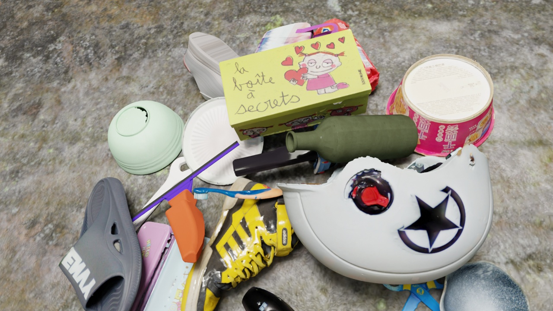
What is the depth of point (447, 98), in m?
0.622
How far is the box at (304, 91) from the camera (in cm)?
64.1
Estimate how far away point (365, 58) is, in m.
0.706
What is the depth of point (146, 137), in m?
0.708
